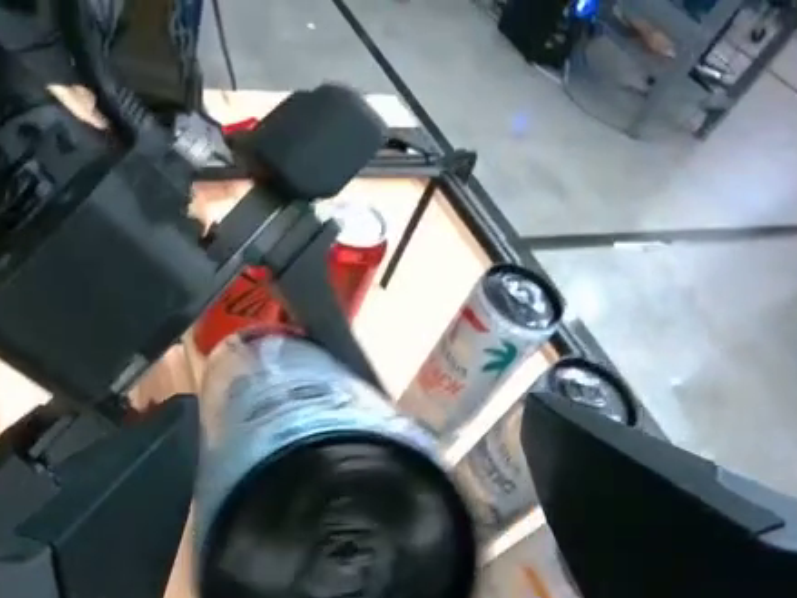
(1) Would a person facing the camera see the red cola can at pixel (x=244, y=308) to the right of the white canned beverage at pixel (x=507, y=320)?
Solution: Yes
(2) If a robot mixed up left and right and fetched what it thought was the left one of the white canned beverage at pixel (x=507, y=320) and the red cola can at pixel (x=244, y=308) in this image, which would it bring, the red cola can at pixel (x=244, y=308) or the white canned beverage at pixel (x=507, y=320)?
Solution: The white canned beverage
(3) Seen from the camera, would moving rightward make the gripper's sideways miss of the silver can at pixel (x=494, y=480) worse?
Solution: No
